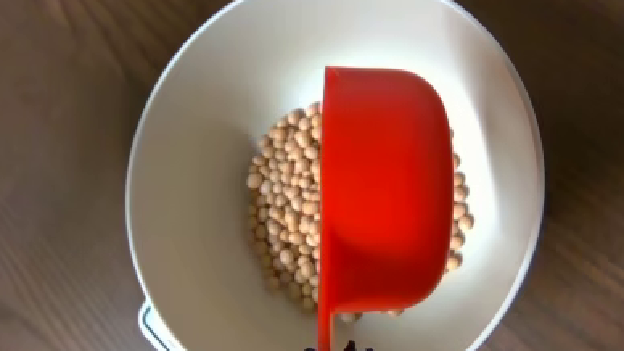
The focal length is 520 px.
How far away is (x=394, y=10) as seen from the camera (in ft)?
0.673

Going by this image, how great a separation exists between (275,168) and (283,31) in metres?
0.068

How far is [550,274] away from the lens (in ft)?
0.821

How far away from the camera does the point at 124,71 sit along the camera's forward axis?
373 millimetres

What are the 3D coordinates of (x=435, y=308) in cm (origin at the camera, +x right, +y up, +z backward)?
(5.3, -5.7, -21.9)

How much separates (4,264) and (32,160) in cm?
8.3

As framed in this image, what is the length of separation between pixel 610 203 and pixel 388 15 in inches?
5.50

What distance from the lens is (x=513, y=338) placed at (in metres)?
0.252

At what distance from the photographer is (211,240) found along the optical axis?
0.251m

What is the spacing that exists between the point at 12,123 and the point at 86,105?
0.076m

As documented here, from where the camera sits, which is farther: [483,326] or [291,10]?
[291,10]

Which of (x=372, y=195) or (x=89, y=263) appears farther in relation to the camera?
(x=89, y=263)

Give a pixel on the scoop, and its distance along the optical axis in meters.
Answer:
[381,194], 0.094 meters

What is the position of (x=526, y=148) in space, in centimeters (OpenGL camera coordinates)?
(7.0, 0.9, -17.0)

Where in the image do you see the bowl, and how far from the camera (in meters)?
(182, 139), 0.240 meters

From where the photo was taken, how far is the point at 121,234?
355mm

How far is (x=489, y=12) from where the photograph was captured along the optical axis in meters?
0.280

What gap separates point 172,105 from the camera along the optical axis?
23.2 centimetres

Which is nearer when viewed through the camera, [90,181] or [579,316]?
[579,316]

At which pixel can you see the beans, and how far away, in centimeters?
(279, 208), 26.2 centimeters
